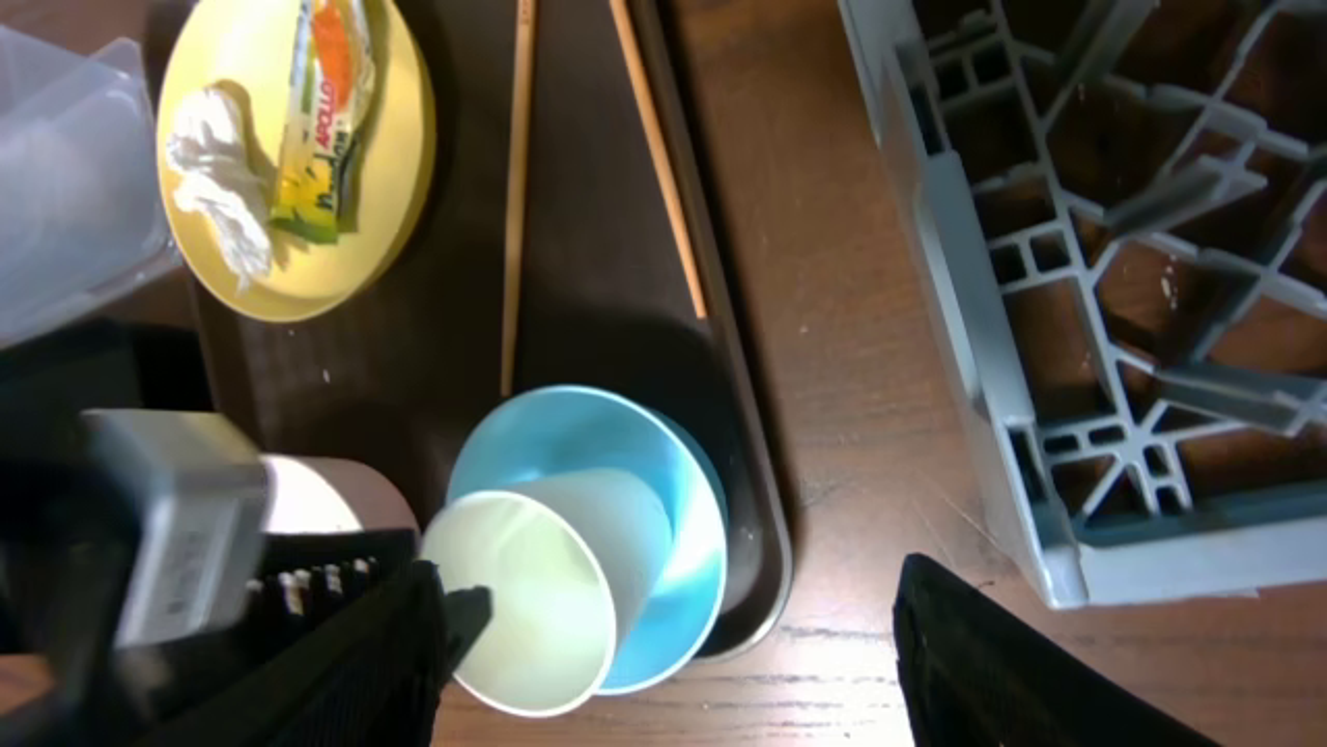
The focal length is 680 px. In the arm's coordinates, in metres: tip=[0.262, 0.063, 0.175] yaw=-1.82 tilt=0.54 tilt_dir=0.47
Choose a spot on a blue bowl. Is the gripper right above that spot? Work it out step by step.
Blue bowl: at (569, 428)
Spot straight below the gripper: (830, 444)
Offset right in the picture ~ -0.100 m
Offset up in the picture ~ 0.005 m
Picture right, in the arm's axes = (cos(yaw), sin(yaw)) = (cos(-1.82), sin(-1.82)) = (-0.247, -0.969)
Picture up, in the arm's axes = (-sin(yaw), cos(yaw)) = (0.969, -0.247)
Move = offset right * picture right + offset up * picture up = -0.100 * (-0.247, -0.969) + 0.005 * (0.969, -0.247) = (0.030, 0.096) m
New position = tip + move = (0.262, 0.063) + (0.030, 0.096) = (0.292, 0.159) m
Distance to move = sqrt(0.030**2 + 0.096**2) = 0.101 m
Lined up (within 0.02 m)? 0.101 >= 0.02, so no
